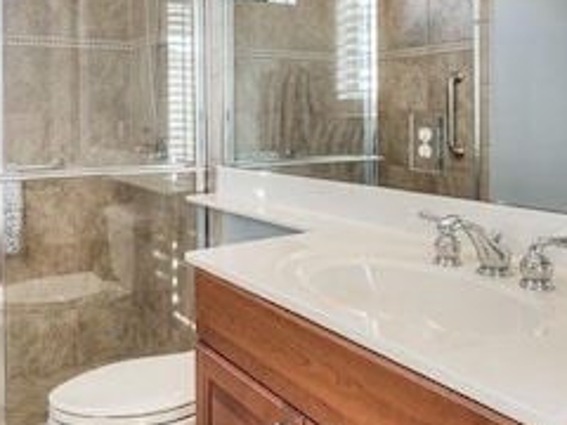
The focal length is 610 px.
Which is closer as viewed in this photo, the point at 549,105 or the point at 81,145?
the point at 549,105

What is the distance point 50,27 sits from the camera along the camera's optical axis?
203 cm

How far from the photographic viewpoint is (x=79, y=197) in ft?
7.28

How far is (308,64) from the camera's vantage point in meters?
1.85

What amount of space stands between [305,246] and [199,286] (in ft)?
0.82

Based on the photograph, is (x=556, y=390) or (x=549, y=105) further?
(x=549, y=105)

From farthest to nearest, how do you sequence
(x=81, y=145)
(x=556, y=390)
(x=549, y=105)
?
1. (x=81, y=145)
2. (x=549, y=105)
3. (x=556, y=390)

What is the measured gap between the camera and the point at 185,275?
7.97ft

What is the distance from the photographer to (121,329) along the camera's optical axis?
2.45m

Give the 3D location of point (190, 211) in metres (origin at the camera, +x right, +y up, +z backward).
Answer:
(-0.37, 0.02, -2.37)

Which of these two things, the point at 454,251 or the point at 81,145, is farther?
the point at 81,145

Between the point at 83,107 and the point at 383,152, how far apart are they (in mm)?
1174

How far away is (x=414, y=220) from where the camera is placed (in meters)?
1.48

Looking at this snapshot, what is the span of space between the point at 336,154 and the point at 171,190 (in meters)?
0.84

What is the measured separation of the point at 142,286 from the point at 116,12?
1077 millimetres

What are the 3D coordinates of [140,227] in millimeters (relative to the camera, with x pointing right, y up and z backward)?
(-571, -44, -2386)

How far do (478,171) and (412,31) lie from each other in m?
0.38

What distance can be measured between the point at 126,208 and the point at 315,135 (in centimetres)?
90

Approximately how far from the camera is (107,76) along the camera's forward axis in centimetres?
219

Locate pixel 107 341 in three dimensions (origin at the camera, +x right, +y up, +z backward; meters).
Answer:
(-0.70, -0.48, -2.42)

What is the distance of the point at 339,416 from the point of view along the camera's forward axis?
0.98 meters

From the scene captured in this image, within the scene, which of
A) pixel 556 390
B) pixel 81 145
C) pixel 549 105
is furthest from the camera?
pixel 81 145

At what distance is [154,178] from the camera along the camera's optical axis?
2.30 metres
